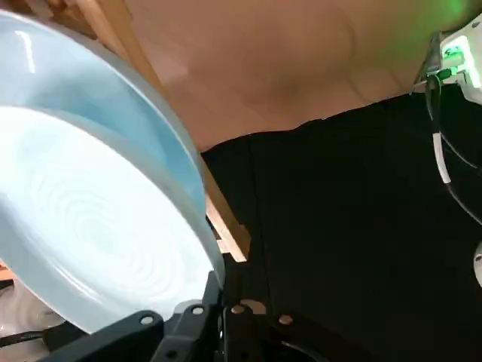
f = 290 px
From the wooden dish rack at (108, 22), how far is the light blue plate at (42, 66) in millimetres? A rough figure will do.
39

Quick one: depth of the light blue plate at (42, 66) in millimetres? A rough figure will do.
142

